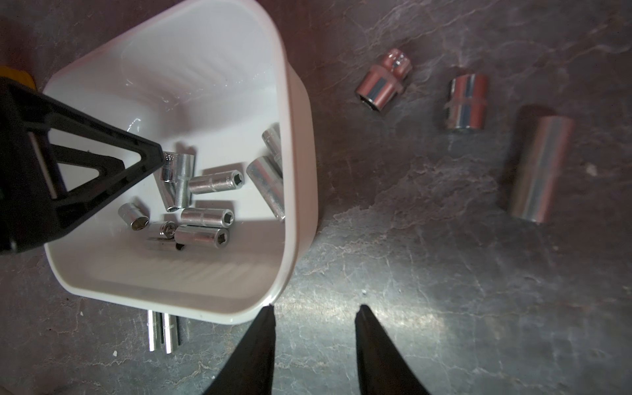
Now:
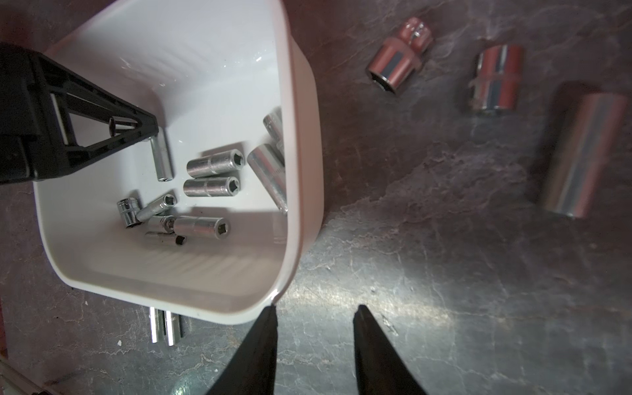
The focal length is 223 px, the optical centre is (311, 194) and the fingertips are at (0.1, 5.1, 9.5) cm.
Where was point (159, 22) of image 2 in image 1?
[168, 49]
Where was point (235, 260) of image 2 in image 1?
[234, 267]
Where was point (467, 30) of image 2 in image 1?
[443, 59]
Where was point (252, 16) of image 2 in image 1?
[253, 42]
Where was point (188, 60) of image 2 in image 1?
[192, 79]
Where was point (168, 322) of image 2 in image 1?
[166, 330]
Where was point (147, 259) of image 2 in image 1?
[148, 267]
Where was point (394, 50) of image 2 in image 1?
[378, 76]
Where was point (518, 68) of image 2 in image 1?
[484, 94]
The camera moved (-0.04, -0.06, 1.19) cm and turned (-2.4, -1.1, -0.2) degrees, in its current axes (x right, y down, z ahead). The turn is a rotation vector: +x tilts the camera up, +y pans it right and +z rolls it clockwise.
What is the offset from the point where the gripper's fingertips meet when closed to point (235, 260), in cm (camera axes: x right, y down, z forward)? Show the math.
Same point in image 1: (234, 267)
Lens distortion: small
Corrected for the turn = (234, 267) rotated by (2.4, 1.1, 0.2) degrees = (239, 256)
Parallax in x = 239 - 235 = 4 px, too small to triangulate
Estimated depth ≈ 17.3 cm
Right of the camera ≈ -5.9 cm
Down from the camera ≈ 4.8 cm
From the fingertips = (right, down, depth) - fingertips = (-5.9, 4.8, 17.3) - (0.1, 5.1, 9.5) = (-6.0, -0.3, 7.8) cm
If I closed now, would that point be between the fingertips? no
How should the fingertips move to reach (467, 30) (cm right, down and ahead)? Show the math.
Same point in image 1: (443, 59)
Lens distortion: small
Corrected for the turn = (443, 59) rotated by (2.4, 1.1, 0.2) degrees = (453, 45)
Parallax in y = 45 - 30 = 15 px
Pixels from centre = 45 - 194 = -149 px
Depth = (focal length · move down - pixels from centre · move ahead) / parallax = (223 · (-0.06) - (-149) · 1.19) / 15 = (-13.38 - (-177.31)) / 15 = 163.93 / 15 = 10.9 cm
Right of the camera ≈ 7.7 cm
Down from the camera ≈ -7.5 cm
From the fingertips = (right, down, depth) - fingertips = (7.7, -7.5, 10.9) - (0.1, 5.1, 9.5) = (7.6, -12.6, 1.4) cm
If I closed now, would that point be between the fingertips? no
